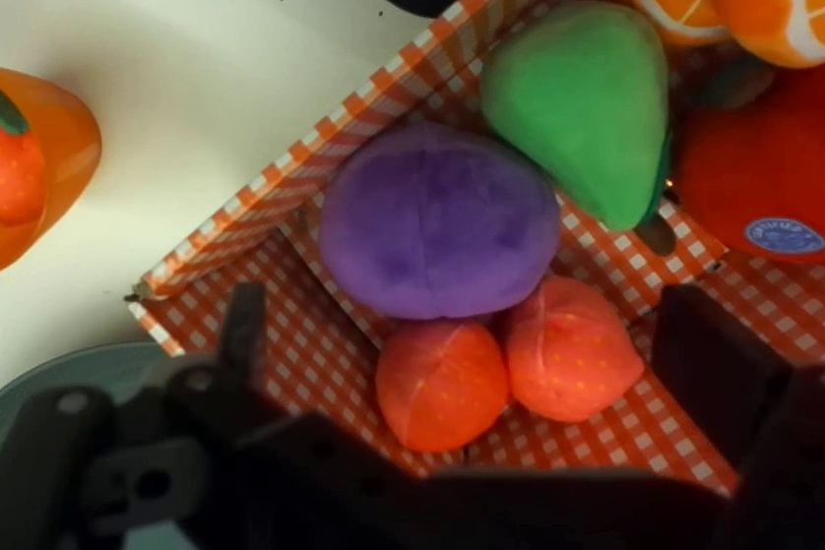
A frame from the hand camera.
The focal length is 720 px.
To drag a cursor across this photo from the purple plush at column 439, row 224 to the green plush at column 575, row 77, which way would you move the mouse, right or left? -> Right
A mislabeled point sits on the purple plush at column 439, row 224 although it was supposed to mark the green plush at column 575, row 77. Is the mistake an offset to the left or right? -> Left
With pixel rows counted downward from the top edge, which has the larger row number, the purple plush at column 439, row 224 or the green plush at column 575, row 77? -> The purple plush
